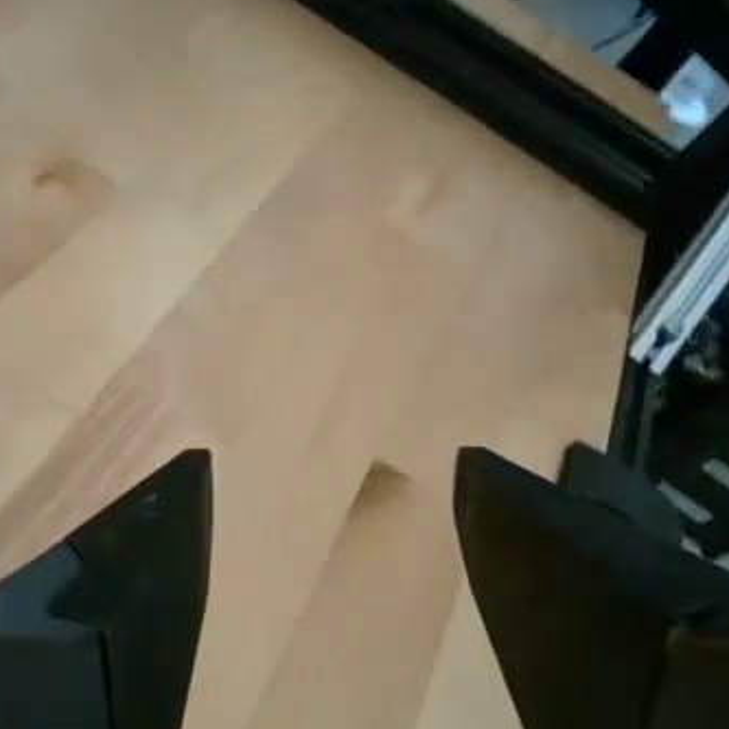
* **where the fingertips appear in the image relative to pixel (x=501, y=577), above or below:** Above.
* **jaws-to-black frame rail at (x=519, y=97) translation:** Right by 14.2 cm / up by 6.3 cm / forward by 35.7 cm.
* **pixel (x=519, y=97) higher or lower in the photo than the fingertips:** Higher.
